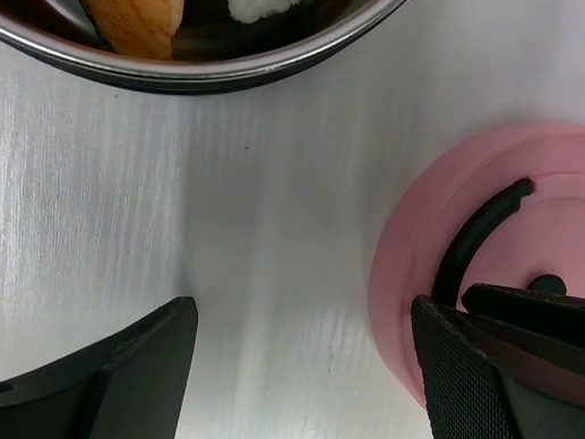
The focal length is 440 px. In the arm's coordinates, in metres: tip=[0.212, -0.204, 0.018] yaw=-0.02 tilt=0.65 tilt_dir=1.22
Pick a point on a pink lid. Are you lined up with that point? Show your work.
Pink lid: pixel (581, 230)
Going straight down, the gripper lands at: (292, 296)
Error right in the image ≈ 0.107 m
Error up in the image ≈ 0.022 m
Image right, in the arm's axes = (cos(yaw), sin(yaw)) = (cos(-0.02), sin(-0.02)) = (1.000, -0.020)
Image up, in the arm's axes = (-sin(yaw), cos(yaw)) = (0.020, 1.000)
Move = error right * image right + error up * image up = 0.107 * (1.000, -0.020) + 0.022 * (0.020, 1.000) = (0.107, 0.020) m
Goal = tip + move = (0.212, -0.204) + (0.107, 0.020) = (0.319, -0.184) m
Distance to move = sqrt(0.107^2 + 0.020^2) = 0.109 m
Lined up (within 0.02 m)? 0.109 >= 0.02, so no
